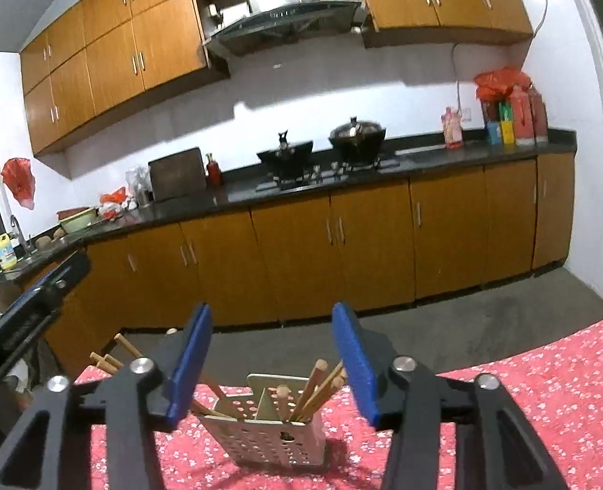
Between the point at (195, 96) and the point at (418, 235), the one more in the foreground is the point at (418, 235).
The camera is separated from the point at (462, 239) by 1.37 meters.
Seen from the camera, the point at (455, 152) lies at a depth of 1.41 meters.
The estimated depth of the point at (317, 308) from the camera is 1.56 meters.
The point at (61, 109) has a depth from the camera of 1.38 meters.
The point at (439, 169) is at a depth of 1.25 meters.
Between the point at (195, 96) and the point at (418, 235), the distance is 1.61 meters.
